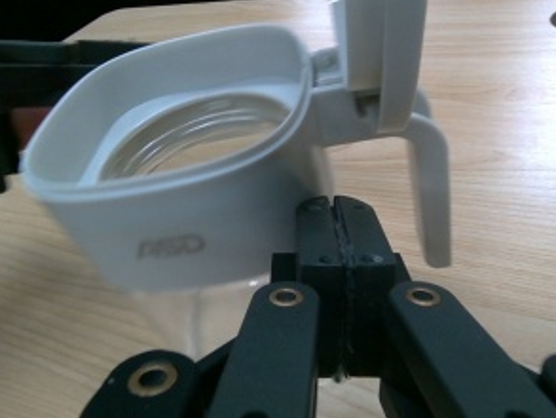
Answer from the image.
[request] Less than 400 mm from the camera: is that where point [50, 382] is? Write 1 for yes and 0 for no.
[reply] 1
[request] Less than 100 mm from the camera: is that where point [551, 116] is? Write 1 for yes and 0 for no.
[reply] 0
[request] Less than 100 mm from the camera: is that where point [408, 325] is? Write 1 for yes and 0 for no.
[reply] 1
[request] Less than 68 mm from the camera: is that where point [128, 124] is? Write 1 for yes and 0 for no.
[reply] 0
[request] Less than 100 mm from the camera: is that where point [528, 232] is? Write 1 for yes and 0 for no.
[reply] 0
